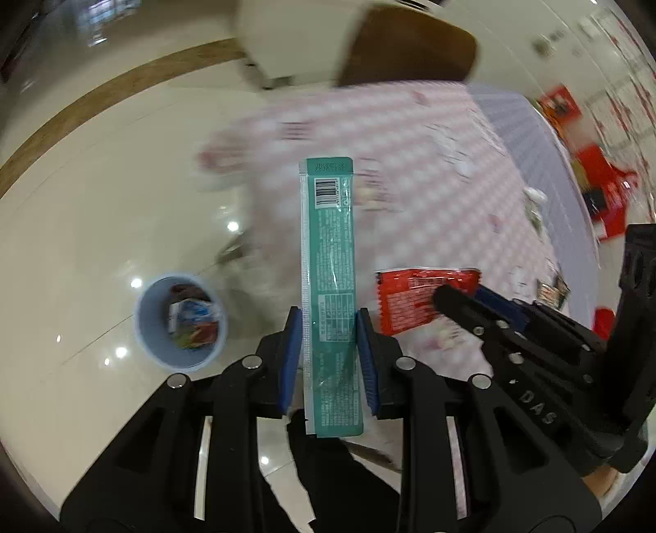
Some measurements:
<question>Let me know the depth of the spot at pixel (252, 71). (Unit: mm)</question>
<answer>1028</answer>
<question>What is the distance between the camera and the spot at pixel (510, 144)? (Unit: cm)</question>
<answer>37.5</answer>
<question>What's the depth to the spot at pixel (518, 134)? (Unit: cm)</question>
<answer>42.0</answer>
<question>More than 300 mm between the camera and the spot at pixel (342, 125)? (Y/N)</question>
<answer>N.</answer>
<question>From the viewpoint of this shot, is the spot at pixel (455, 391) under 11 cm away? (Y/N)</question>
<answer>Y.</answer>
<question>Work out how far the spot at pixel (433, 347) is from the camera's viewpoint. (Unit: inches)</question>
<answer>7.9</answer>
